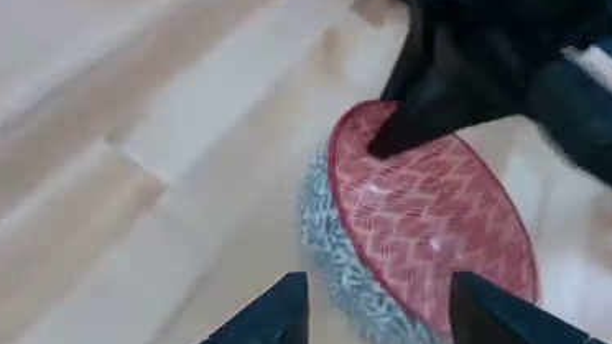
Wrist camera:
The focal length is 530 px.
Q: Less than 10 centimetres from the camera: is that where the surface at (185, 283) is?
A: no
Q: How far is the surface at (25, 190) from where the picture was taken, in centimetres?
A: 26.2 centimetres
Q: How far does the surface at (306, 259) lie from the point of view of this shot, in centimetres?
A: 30.5 centimetres
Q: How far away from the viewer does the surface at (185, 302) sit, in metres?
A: 0.263 metres
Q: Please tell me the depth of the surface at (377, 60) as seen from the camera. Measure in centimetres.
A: 43.6 centimetres
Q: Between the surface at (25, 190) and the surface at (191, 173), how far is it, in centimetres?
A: 8.3 centimetres
